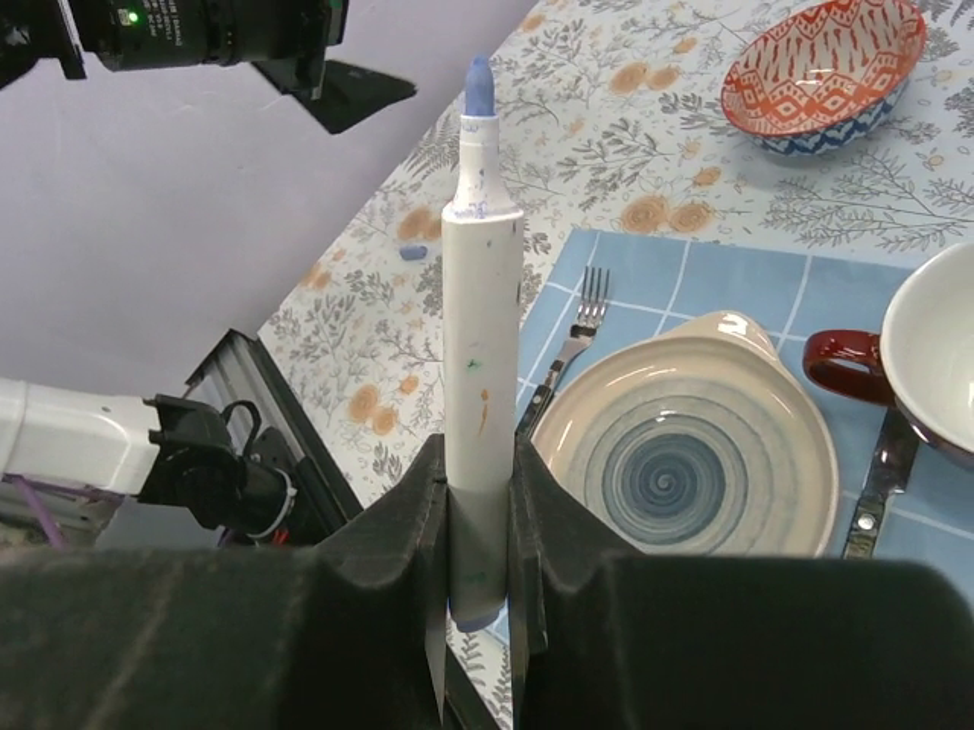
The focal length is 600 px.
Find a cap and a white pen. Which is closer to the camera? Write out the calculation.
Cap: pixel (414, 251), depth ≈ 63.4 cm
White pen: pixel (483, 335), depth ≈ 9.7 cm
Depths: 9.7 < 63.4
Closer: white pen
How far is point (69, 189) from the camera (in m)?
0.608
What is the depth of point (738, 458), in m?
0.340
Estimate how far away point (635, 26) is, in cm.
60.5
